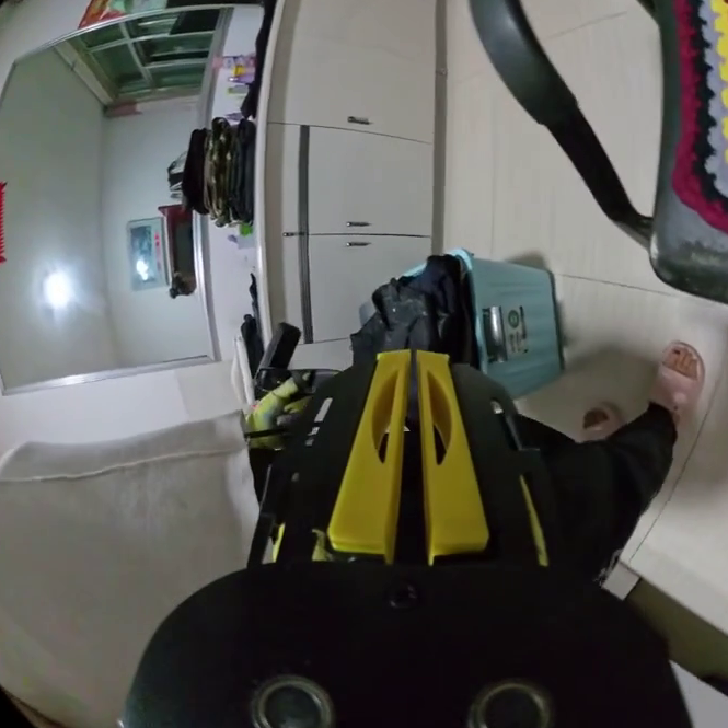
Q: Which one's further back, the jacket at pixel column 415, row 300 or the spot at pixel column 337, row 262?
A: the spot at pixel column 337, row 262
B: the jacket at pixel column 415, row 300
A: A: the spot at pixel column 337, row 262
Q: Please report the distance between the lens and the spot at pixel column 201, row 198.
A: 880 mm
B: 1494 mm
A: A: 880 mm
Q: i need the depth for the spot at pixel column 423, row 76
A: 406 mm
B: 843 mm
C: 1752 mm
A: B: 843 mm
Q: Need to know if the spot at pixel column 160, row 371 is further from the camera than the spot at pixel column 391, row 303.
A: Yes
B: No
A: A: Yes
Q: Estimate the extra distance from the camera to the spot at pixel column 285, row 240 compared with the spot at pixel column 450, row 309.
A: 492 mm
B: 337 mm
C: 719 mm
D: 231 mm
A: B: 337 mm
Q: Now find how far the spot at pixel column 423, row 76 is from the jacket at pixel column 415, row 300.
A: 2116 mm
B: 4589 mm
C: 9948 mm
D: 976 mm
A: D: 976 mm
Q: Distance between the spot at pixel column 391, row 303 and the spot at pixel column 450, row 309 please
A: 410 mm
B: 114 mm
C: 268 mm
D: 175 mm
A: D: 175 mm
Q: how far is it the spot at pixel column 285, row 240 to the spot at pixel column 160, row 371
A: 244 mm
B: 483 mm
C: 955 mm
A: C: 955 mm
